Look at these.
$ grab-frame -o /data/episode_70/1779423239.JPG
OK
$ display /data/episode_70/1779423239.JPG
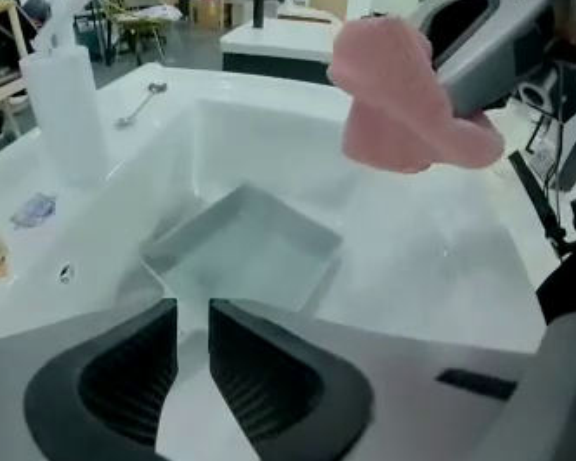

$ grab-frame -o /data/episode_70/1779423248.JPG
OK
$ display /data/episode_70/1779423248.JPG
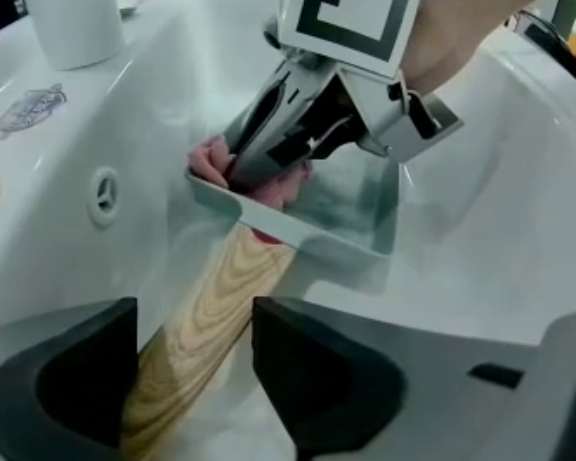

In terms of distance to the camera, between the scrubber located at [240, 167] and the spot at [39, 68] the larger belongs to the scrubber located at [240, 167].
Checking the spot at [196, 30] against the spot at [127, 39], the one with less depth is the spot at [127, 39].
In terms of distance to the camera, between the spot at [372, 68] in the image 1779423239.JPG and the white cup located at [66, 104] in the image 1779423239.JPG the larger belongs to the white cup located at [66, 104] in the image 1779423239.JPG.
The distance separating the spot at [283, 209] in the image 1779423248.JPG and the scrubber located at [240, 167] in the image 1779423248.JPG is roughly 0.060 m.
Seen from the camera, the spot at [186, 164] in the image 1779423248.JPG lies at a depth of 0.215 m.
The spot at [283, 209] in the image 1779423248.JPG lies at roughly 0.237 m from the camera.
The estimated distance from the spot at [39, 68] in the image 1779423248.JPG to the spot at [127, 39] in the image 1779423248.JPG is 0.066 m.
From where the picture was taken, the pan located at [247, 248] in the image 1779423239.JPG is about 0.352 m away.
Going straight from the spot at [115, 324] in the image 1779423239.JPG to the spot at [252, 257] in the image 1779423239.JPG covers 0.269 m.
